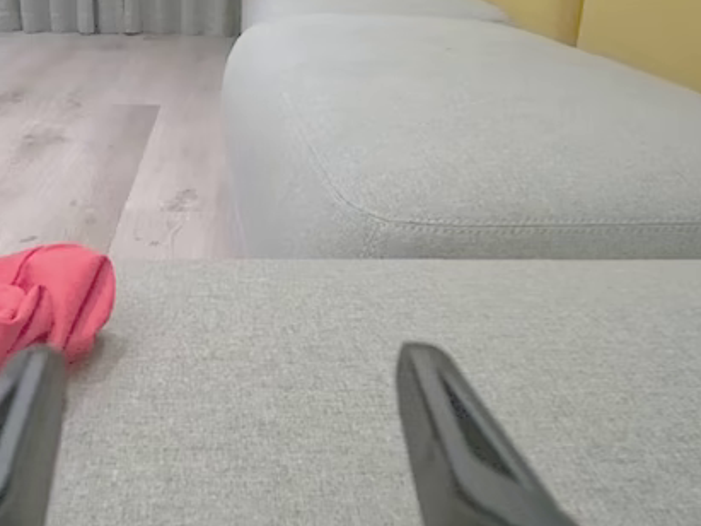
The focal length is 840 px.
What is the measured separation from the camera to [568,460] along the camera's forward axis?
0.291 meters

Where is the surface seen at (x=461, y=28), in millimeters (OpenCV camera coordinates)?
(181, -393, 1464)

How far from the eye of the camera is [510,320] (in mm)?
391

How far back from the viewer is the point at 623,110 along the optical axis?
3.042 ft

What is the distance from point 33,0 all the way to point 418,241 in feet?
10.759

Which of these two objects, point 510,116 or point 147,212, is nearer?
point 510,116

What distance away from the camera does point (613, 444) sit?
300 millimetres

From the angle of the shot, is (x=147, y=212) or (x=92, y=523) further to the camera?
(x=147, y=212)

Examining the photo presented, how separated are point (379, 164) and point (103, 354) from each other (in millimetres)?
438

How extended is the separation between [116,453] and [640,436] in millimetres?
183

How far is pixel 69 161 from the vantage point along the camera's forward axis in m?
1.818

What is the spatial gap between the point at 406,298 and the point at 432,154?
353mm

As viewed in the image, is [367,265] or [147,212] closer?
[367,265]

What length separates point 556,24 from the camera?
177.3 cm

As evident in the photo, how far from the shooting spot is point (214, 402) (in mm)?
305

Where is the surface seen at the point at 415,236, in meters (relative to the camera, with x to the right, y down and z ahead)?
(0.048, -0.020, 0.661)

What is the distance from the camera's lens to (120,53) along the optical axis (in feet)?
9.976

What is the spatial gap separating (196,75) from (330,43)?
1.632 metres

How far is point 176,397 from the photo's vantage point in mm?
308

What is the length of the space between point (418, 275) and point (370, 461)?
17.8 centimetres

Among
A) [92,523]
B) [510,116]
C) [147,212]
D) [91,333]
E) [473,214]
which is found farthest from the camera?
[147,212]

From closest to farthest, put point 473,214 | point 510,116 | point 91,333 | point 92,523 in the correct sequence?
1. point 92,523
2. point 91,333
3. point 473,214
4. point 510,116

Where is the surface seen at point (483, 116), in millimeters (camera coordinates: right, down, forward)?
(126, -140, 843)
